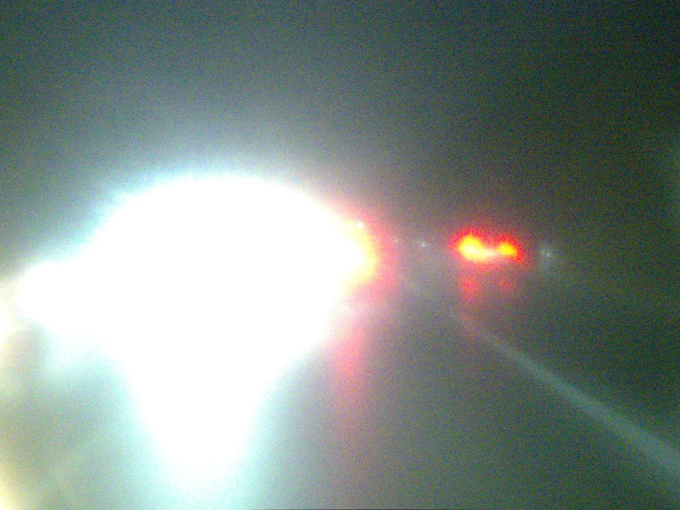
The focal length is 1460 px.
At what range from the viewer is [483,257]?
50.3 meters

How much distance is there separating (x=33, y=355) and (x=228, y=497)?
4360mm

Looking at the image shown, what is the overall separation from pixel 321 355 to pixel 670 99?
8142 mm

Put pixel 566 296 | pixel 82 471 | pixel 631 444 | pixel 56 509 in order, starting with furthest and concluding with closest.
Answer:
pixel 566 296, pixel 631 444, pixel 82 471, pixel 56 509

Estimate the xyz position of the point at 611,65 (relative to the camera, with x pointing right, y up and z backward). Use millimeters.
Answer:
(5051, 3503, -27040)

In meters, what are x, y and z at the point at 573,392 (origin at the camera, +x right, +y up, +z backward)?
(2.28, -1.34, -14.18)

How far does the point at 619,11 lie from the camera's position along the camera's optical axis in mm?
26847

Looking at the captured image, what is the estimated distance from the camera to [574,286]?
54.3 metres

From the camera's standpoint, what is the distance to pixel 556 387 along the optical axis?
14.5 meters

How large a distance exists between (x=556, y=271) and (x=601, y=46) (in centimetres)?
2806

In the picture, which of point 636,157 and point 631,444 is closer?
point 631,444

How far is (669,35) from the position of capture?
88.0 feet

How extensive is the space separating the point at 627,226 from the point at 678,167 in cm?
143

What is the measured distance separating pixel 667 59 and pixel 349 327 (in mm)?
7802

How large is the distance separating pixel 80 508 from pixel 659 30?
20731 millimetres

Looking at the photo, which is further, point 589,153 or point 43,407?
point 589,153

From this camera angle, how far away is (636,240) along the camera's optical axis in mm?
27225

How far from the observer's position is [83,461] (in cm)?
959

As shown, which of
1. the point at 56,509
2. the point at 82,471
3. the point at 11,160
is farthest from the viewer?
the point at 11,160

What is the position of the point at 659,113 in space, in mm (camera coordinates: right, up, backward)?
(5943, 2612, -27010)

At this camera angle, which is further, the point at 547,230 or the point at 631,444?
the point at 547,230

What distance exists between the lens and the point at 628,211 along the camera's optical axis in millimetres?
27199

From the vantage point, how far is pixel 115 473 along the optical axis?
9.38 metres
